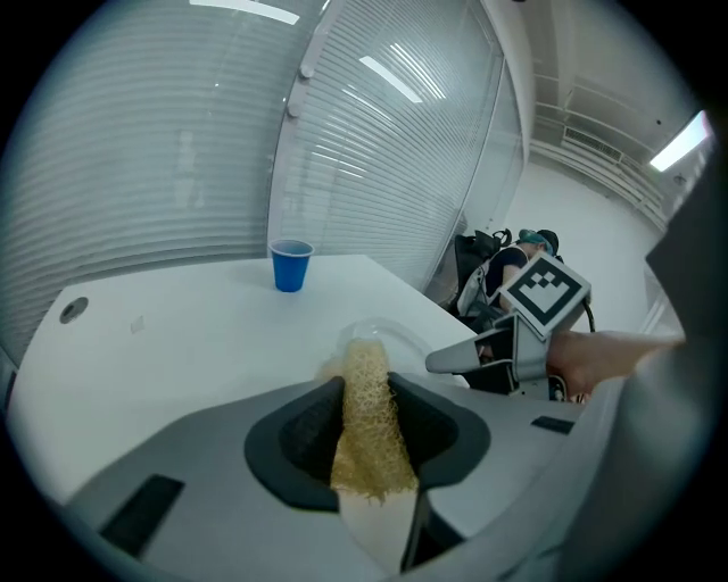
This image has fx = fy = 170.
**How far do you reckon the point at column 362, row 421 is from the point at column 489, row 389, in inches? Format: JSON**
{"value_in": 5.9}

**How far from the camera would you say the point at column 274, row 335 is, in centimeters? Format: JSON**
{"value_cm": 20.3}

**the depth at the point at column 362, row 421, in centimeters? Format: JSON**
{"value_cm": 8.1}

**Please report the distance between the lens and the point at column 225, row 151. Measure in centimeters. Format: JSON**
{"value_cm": 23.1}

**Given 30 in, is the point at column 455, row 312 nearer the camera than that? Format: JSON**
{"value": false}

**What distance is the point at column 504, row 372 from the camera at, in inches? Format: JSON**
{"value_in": 5.1}

